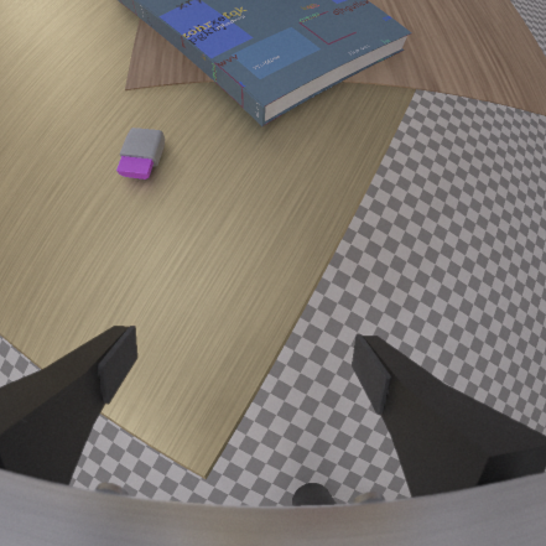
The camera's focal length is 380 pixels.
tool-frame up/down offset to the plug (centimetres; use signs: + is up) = 7.8
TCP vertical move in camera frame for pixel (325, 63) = up
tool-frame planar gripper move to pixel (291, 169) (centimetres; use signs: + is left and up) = -2.9, 6.6
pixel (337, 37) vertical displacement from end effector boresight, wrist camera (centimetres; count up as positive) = 17.5
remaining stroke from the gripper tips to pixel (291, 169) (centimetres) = 13.6
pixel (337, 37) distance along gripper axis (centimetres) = 16.4
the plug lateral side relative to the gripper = left
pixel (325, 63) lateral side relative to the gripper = right
